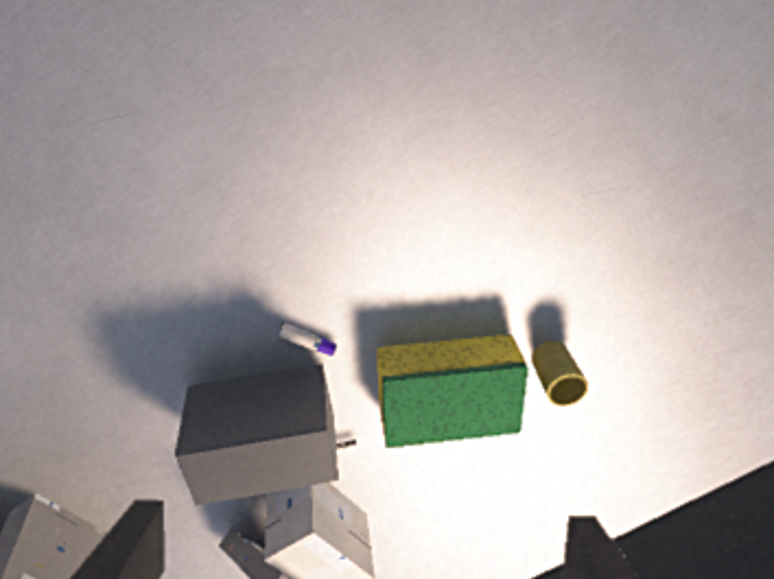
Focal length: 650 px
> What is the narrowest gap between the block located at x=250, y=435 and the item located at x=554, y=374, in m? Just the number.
0.160
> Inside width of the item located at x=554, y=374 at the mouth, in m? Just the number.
0.028
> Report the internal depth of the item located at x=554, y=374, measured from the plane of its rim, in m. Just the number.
0.037
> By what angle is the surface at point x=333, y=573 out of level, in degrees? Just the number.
0
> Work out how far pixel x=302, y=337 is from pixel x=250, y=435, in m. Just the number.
0.077
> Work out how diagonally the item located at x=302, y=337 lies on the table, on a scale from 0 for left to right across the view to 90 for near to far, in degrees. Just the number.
32
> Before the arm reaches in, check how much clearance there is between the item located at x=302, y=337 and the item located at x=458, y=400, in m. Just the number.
0.031
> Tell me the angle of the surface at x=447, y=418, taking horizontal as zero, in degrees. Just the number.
0
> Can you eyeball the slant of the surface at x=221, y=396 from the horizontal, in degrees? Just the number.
90
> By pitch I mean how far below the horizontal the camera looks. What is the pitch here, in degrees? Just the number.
56
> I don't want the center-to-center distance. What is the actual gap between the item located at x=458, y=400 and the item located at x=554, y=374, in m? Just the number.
0.015
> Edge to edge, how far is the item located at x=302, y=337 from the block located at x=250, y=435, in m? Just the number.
0.012
